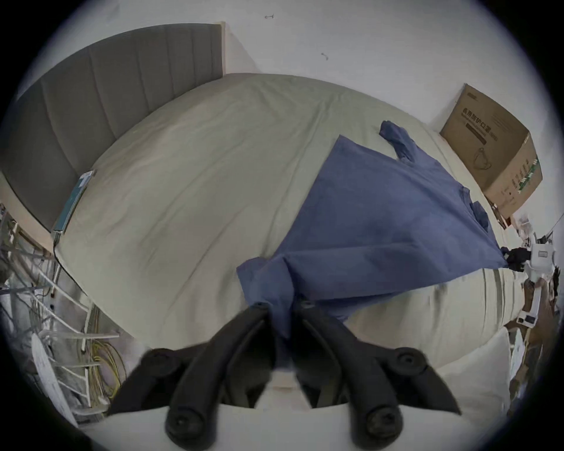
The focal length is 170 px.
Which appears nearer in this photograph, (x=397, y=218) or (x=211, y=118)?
(x=397, y=218)

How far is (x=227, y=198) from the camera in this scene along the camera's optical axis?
196 millimetres

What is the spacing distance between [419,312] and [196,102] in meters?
0.710

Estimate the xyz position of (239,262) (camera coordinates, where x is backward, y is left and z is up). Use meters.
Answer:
(-0.158, 0.042, -0.036)

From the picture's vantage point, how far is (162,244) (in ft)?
0.513

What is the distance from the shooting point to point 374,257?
0.171 metres

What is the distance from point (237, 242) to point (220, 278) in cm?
4.1

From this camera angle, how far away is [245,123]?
0.302 meters

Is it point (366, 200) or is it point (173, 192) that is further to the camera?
point (366, 200)

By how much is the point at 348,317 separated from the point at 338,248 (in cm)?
7.4

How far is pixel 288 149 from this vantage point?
0.259m

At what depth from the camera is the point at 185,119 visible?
31.6 cm

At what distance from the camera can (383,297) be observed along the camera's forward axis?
5.71 inches

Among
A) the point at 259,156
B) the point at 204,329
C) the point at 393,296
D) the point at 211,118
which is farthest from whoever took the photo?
the point at 211,118

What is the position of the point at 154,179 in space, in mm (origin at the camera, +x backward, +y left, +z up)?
(-206, 202, 74)

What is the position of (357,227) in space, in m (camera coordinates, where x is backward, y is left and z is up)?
(-0.196, -0.093, -0.002)

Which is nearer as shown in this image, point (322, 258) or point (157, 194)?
point (322, 258)

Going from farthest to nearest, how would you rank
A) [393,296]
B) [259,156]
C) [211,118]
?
[211,118] → [259,156] → [393,296]

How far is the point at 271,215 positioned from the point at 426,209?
0.884ft

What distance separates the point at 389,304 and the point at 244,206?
20.1 centimetres

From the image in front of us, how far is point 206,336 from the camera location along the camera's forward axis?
0.118 metres

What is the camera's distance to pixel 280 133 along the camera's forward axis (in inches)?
11.28

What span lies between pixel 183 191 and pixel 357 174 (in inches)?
10.34
